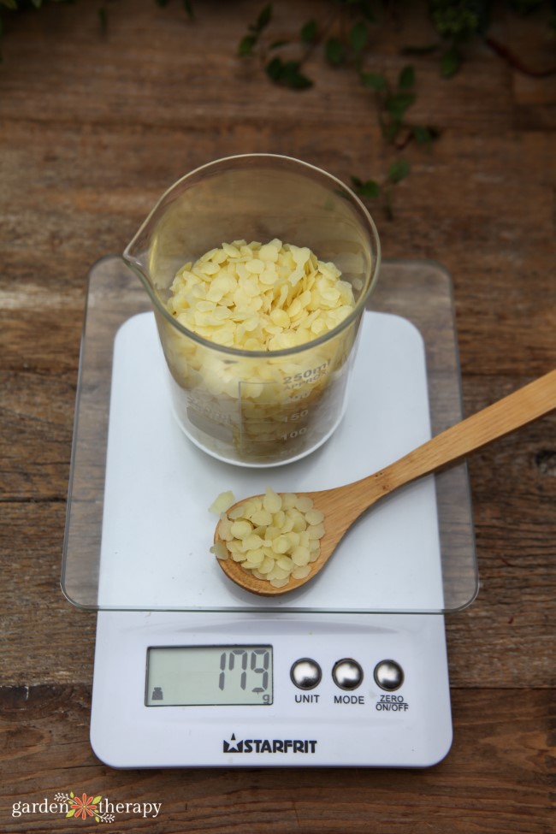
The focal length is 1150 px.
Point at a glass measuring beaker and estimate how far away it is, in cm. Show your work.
Pixel: (257, 380)
Endpoints: (254, 154), (259, 464)
Size in the image = sqrt((259 - 254)^2 + (464 - 154)^2) = 310 px
Real size: about 10.8 cm
Depth = focal length * real size / size in the image = 1150 * 10.8 / 310 = 40.1 cm
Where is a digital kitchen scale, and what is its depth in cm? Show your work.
Pixel: (229, 634)
Endpoints: (267, 764), (383, 268)
Size in the image = sqrt((383 - 267)^2 + (764 - 268)^2) = 509 px
Real size: about 18.3 cm
Depth = focal length * real size / size in the image = 1150 * 18.3 / 509 = 41.3 cm
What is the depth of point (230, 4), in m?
0.547
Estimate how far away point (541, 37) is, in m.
0.546
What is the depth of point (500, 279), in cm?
49.7
